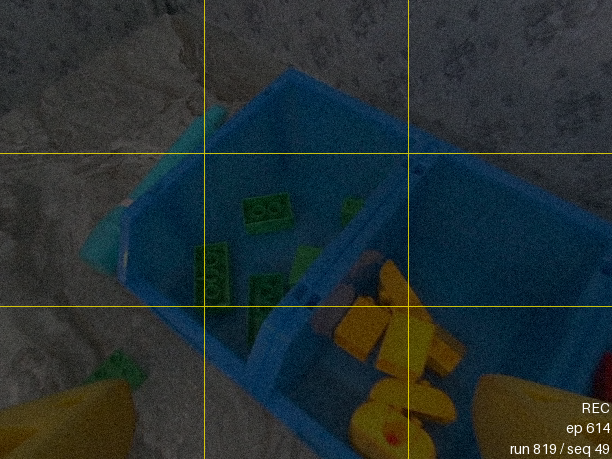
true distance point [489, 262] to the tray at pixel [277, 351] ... 22cm
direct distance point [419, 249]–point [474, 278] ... 6cm
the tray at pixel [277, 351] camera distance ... 27cm
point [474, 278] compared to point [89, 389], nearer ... point [89, 389]
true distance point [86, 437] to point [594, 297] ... 29cm
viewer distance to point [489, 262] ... 39cm
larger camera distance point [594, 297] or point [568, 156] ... point [568, 156]
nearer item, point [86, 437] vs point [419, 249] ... point [86, 437]
